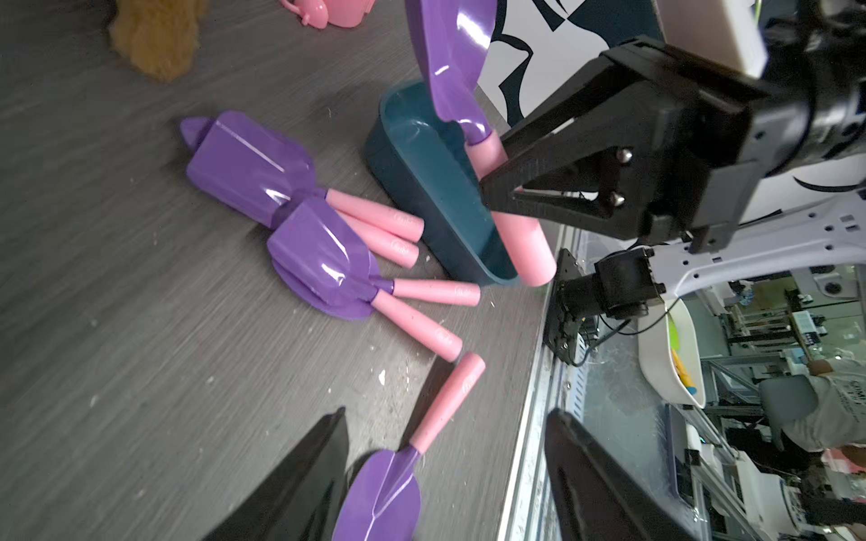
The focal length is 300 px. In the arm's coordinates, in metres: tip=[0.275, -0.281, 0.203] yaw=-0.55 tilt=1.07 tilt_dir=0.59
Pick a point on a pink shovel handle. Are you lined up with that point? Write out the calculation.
Pink shovel handle: pixel (467, 373)
Going straight down, the gripper lands at: (289, 424)
Offset right in the image ~ 0.153 m
Offset up in the image ~ 0.042 m
Image right, in the arm's axes = (cos(yaw), sin(yaw)) = (cos(-0.55), sin(-0.55)) = (0.853, -0.523)
Image up, in the arm's axes = (-sin(yaw), cos(yaw)) = (0.523, 0.853)
Move = offset right * image right + offset up * image up = 0.153 * (0.853, -0.523) + 0.042 * (0.523, 0.853) = (0.152, -0.044) m
Target = tip + move = (0.275, -0.281) + (0.152, -0.044) = (0.427, -0.325) m
Distance to move = sqrt(0.152**2 + (-0.044)**2) = 0.158 m
Lined up (within 0.02 m)? 0.158 >= 0.02, so no
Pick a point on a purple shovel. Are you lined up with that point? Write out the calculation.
Purple shovel: pixel (380, 511)
Going straight down, the gripper lands at: (289, 424)
Offset right in the image ~ 0.082 m
Offset up in the image ~ -0.060 m
Image right, in the arm's axes = (cos(yaw), sin(yaw)) = (cos(-0.55), sin(-0.55)) = (0.853, -0.523)
Image up, in the arm's axes = (-sin(yaw), cos(yaw)) = (0.523, 0.853)
Move = offset right * image right + offset up * image up = 0.082 * (0.853, -0.523) + (-0.060) * (0.523, 0.853) = (0.039, -0.094) m
Target = tip + move = (0.275, -0.281) + (0.039, -0.094) = (0.314, -0.375) m
Distance to move = sqrt(0.039**2 + (-0.094)**2) = 0.102 m
Lined up (within 0.02 m)? 0.102 >= 0.02, so no
